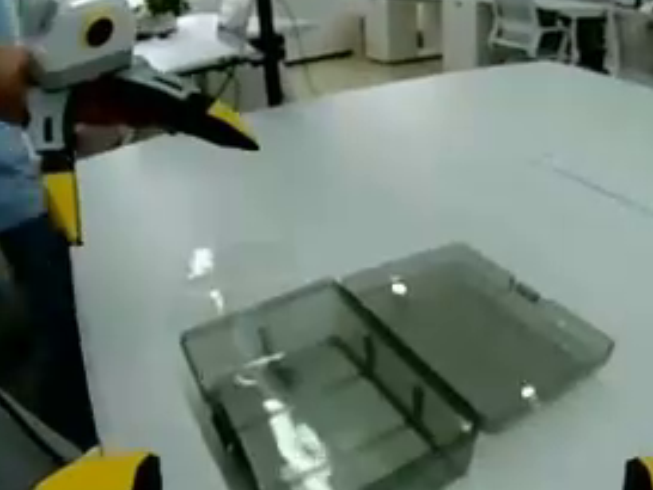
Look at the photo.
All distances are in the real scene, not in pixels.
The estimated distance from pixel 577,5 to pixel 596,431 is 145.2 inches.
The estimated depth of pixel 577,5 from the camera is 119.0 inches.
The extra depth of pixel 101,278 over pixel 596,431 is 8.5 inches.
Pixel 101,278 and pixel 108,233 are 3.8 inches apart.
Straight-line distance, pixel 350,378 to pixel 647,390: 8.0 inches.
